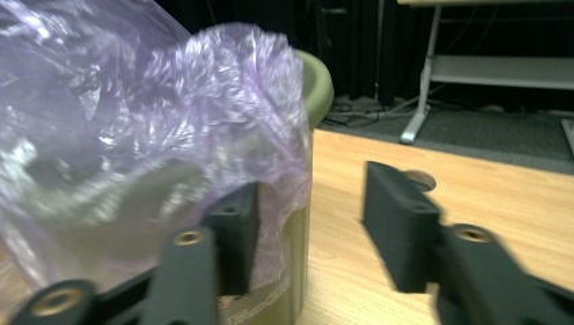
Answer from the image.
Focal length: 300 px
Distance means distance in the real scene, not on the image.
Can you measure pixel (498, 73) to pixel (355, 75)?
Approx. 86.4 centimeters.
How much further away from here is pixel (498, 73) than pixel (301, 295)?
Approx. 134.3 centimeters.
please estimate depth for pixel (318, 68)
Approx. 17.6 centimeters.
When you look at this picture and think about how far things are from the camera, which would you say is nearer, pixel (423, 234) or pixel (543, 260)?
Pixel (423, 234).
